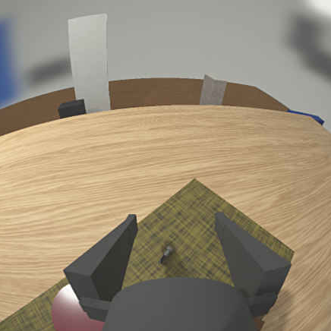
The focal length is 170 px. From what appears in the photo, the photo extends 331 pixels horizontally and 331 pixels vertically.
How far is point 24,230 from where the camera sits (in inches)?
7.86

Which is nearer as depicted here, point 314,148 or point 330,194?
point 330,194

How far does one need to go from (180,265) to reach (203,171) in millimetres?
181

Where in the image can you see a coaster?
(74, 323)

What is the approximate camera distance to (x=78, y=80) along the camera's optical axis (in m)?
1.238

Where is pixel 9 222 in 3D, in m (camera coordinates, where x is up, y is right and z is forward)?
(-0.094, -0.284, 0.203)

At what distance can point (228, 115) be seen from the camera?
0.523 m

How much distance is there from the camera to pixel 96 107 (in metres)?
1.469

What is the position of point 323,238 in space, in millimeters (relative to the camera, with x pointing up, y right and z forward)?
(-139, 309, 206)

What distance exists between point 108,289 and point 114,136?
1.161 ft

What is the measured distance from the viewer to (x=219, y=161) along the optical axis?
0.347 meters

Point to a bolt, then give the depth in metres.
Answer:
(166,254), 0.195 metres

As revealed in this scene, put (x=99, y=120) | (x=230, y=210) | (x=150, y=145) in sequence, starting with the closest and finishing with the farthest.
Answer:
(x=230, y=210) → (x=150, y=145) → (x=99, y=120)

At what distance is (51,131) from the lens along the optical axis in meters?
0.407

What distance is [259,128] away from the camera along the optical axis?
48.4 centimetres

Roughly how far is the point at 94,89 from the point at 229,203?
151.5 centimetres

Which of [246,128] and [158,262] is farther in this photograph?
[246,128]

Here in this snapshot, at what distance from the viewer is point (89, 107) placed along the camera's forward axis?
4.739 feet

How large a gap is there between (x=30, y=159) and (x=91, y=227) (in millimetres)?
262
